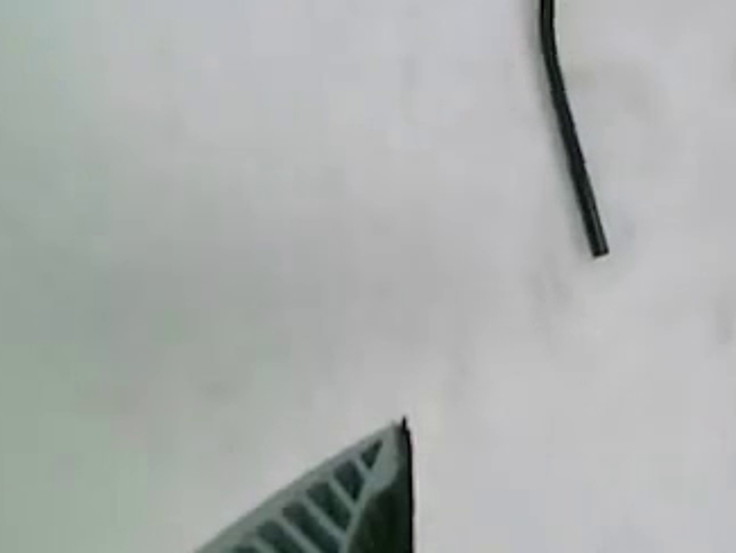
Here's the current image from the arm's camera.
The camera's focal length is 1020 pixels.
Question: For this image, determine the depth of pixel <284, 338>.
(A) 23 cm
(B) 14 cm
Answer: (A)

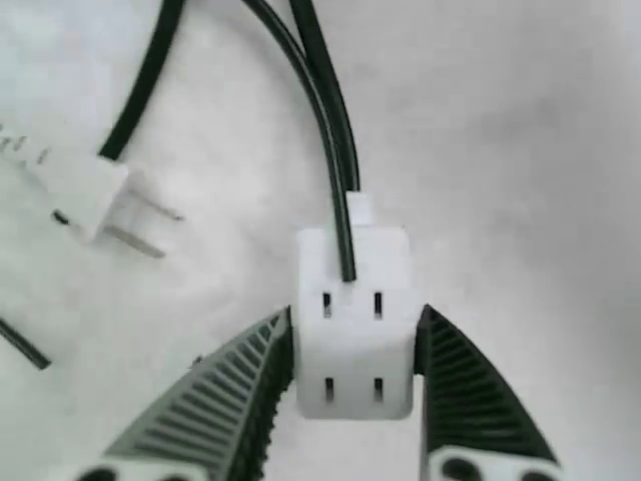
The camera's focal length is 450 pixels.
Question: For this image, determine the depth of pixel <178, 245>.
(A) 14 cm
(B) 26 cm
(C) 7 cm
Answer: (A)

